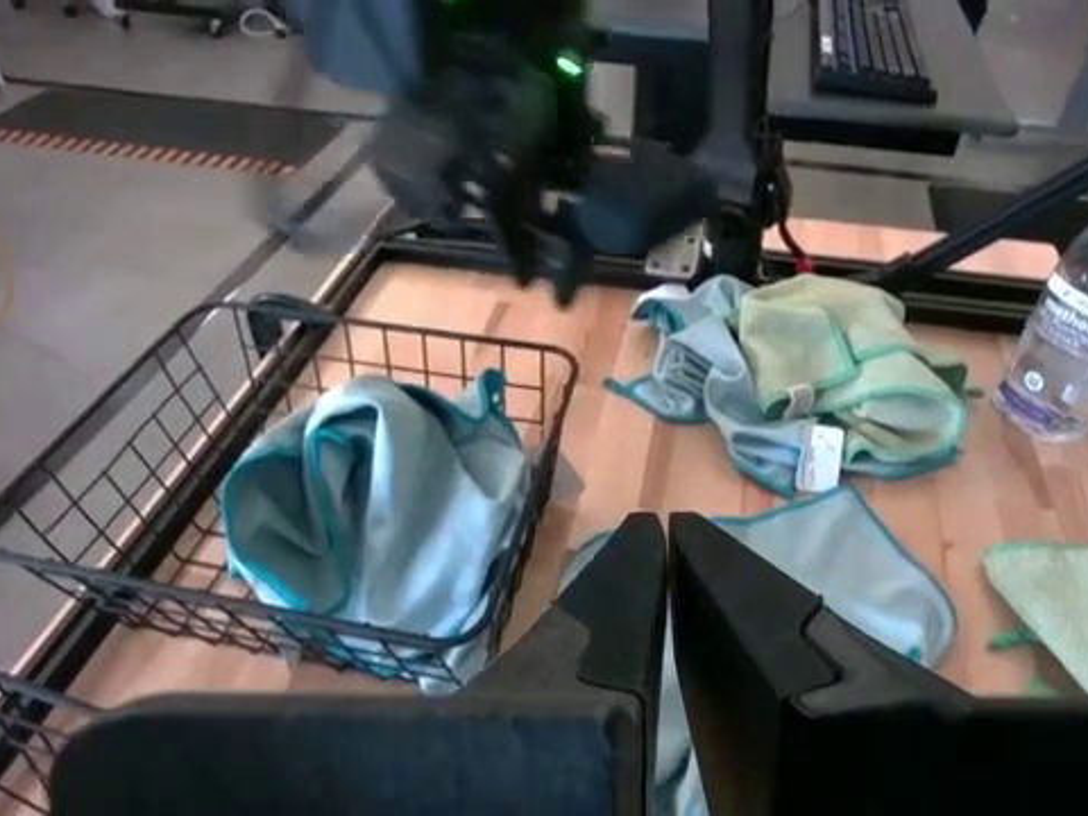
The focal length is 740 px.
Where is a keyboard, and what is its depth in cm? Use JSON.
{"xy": [869, 55], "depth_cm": 98.8}
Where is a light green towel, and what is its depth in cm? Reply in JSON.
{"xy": [844, 370], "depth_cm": 58.9}
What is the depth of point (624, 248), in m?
0.319
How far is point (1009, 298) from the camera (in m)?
0.723
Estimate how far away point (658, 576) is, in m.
0.081
